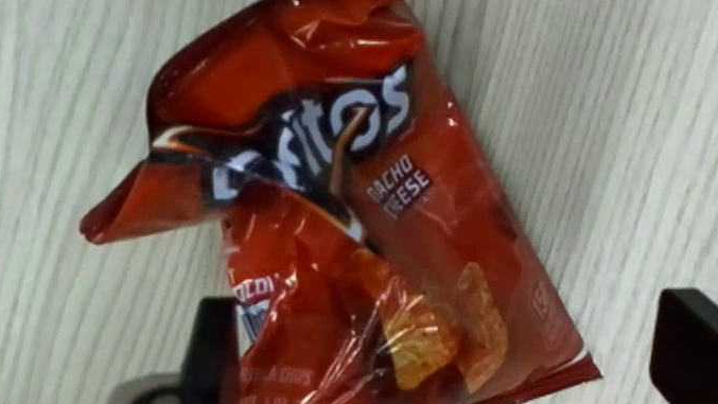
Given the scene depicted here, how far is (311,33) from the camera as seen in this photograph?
0.20 meters

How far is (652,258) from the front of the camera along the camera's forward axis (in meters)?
0.25

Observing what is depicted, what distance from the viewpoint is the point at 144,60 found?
0.25 metres

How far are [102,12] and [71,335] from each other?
110 millimetres

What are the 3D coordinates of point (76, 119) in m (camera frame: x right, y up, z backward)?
(-0.094, 0.028, -0.255)

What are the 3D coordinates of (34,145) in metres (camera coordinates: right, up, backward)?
(-0.109, 0.019, -0.256)

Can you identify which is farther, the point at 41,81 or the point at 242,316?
the point at 41,81

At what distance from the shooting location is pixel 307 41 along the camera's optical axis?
196 millimetres

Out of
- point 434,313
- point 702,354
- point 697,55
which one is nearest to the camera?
point 702,354

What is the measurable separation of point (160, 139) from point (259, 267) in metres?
0.04

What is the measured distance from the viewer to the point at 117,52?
0.25m

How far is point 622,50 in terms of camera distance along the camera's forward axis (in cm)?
24.9

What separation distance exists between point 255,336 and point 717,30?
167 millimetres

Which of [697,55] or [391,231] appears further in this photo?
[697,55]

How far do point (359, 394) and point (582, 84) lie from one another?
0.398 ft

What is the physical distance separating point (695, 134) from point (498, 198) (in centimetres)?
6.9

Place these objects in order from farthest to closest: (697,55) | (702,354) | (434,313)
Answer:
(697,55) → (434,313) → (702,354)

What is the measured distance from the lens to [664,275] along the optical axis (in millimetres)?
254

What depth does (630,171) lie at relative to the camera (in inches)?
9.92

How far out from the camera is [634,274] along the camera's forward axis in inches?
10.02

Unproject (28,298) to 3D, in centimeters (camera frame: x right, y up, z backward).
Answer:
(-11.5, -3.3, -26.0)
